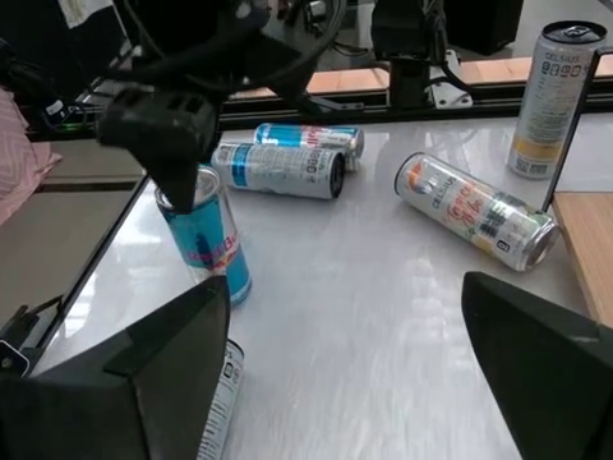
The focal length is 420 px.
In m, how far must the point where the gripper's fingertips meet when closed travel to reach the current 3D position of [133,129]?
0.148

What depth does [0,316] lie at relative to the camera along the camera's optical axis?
1521 millimetres

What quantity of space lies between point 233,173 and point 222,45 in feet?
0.846

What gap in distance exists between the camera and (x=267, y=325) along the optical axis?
0.382 meters

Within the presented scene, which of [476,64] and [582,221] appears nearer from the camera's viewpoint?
[582,221]

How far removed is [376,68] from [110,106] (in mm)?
618

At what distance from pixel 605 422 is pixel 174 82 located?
0.760 feet

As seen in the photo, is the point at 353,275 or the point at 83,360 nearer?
the point at 83,360

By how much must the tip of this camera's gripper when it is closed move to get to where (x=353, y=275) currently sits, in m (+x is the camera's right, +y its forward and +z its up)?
(0.036, 0.301, -0.027)

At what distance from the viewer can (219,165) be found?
49.6 centimetres

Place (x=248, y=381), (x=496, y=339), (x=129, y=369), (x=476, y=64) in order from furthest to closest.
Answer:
(x=476, y=64), (x=248, y=381), (x=496, y=339), (x=129, y=369)

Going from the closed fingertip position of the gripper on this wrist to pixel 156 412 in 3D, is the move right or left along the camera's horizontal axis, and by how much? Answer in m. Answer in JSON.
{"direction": "left", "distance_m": 0.034}

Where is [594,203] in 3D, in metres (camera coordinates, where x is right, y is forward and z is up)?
(0.262, 0.373, 0.024)

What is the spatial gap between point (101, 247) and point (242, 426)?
291 millimetres

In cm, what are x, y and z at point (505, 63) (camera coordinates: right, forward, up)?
(33.2, 68.5, 27.9)

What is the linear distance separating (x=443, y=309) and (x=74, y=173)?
2.298 metres

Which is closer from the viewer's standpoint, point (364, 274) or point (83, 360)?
point (83, 360)

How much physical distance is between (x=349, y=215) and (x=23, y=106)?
58.3 cm

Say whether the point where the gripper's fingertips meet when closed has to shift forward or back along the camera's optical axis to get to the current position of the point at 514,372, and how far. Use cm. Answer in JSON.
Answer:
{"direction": "back", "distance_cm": 2.5}

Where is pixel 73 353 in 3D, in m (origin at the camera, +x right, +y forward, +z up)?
(-0.219, 0.388, -0.116)

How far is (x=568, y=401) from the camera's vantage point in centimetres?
6.9

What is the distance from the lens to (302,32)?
0.265 m

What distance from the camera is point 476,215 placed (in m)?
0.381

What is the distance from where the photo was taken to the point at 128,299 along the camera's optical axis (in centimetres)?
42.7

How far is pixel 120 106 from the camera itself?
0.202m

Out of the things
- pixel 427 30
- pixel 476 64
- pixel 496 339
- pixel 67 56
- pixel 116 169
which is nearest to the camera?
pixel 496 339

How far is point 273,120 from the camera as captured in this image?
0.625m
